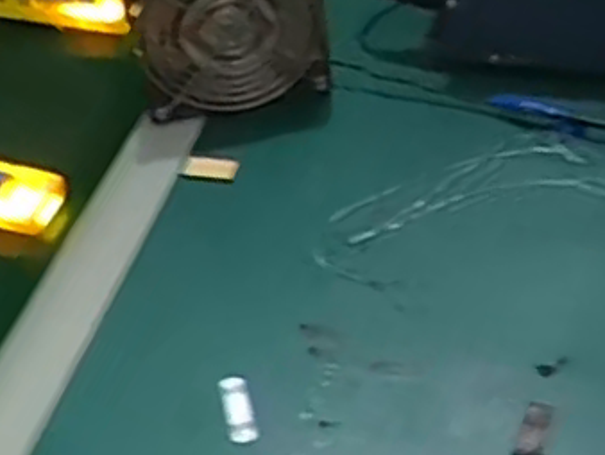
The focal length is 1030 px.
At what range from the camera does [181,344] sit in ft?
1.729

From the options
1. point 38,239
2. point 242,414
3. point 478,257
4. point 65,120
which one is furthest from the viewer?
point 65,120

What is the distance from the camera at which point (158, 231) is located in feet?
1.944

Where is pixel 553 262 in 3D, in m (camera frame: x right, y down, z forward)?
(0.137, 0.019, 0.556)

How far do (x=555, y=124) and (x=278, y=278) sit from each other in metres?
0.196

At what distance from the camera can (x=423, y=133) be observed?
63.5 centimetres

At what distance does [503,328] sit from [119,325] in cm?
19.7

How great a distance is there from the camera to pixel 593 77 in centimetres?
63.1

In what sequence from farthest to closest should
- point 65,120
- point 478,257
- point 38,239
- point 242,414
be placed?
point 65,120, point 38,239, point 478,257, point 242,414

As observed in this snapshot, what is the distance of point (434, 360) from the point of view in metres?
0.518

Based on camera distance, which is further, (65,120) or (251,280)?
(65,120)

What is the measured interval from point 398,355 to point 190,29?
0.234 metres

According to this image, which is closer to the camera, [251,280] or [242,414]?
[242,414]

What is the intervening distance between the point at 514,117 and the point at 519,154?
3.2cm

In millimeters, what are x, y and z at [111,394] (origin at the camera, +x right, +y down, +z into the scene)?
(-91, 80, 499)

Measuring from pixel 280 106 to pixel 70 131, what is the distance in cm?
34.3

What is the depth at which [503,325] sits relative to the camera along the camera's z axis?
20.83 inches

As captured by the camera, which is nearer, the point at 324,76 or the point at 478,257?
the point at 478,257

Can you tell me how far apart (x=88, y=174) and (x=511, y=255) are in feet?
1.735

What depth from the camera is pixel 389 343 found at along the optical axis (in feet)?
1.728

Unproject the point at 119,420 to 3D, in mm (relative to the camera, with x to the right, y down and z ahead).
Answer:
(-87, 91, 493)

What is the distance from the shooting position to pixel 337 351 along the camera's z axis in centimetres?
52.8

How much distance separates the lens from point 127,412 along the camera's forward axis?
1.630ft
